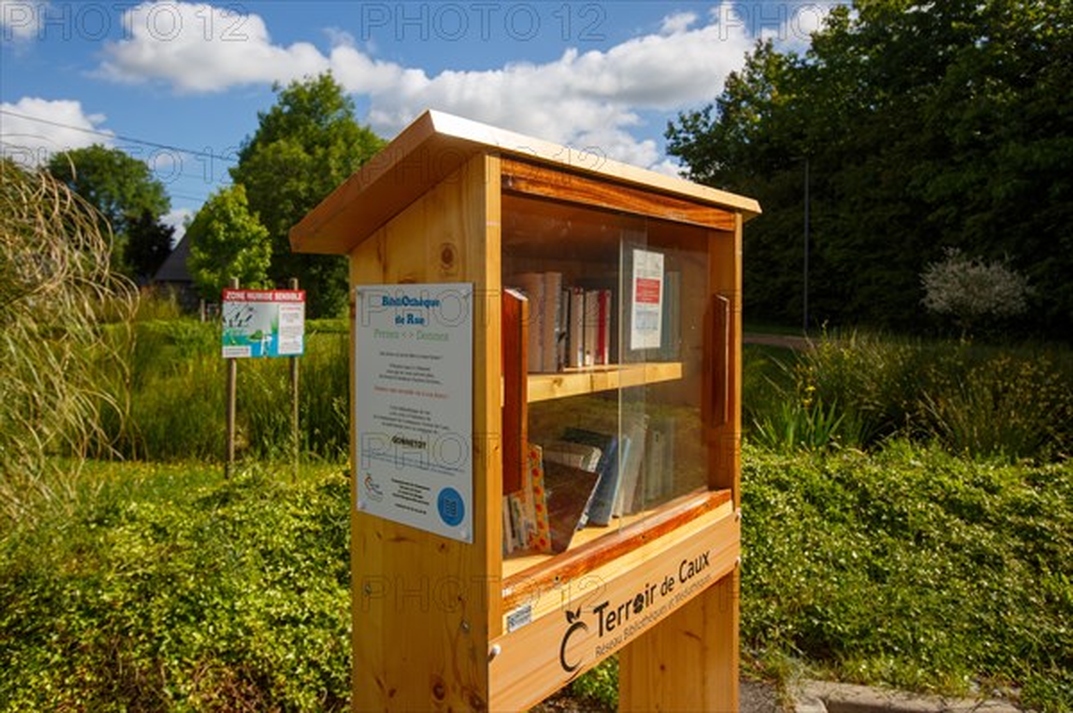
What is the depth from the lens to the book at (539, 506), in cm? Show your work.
Edge pixels: (531, 444), (542, 553)
Physical size across the line of sight ≈ 27.3 cm
Size in pixels = √((542 - 531)² + (553 - 444)²) = 110 px
Focal length ≈ 750 px
Distance from the camera = focal length · physical size / size in pixels = 750 · 27.3 / 110 = 186.1 cm
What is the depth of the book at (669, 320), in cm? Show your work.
Edge pixels: (674, 270), (669, 360)
Physical size across the line of sight ≈ 28.2 cm
Size in pixels = √((674 - 669)² + (360 - 270)²) = 90 px
Distance from the camera = focal length · physical size / size in pixels = 750 · 28.2 / 90 = 235.0 cm
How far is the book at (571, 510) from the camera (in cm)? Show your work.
Edge pixels: (574, 467), (552, 553)
Physical size across the line of sight ≈ 23.3 cm
Size in pixels = √((574 - 552)² + (553 - 467)²) = 89 px
Distance from the camera = focal length · physical size / size in pixels = 750 · 23.3 / 89 = 196.3 cm
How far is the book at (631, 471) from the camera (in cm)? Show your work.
Edge pixels: (637, 413), (624, 515)
Physical size across the line of sight ≈ 29.9 cm
Size in pixels = √((637 - 624)² + (515 - 413)²) = 103 px
Distance from the camera = focal length · physical size / size in pixels = 750 · 29.9 / 103 = 217.7 cm
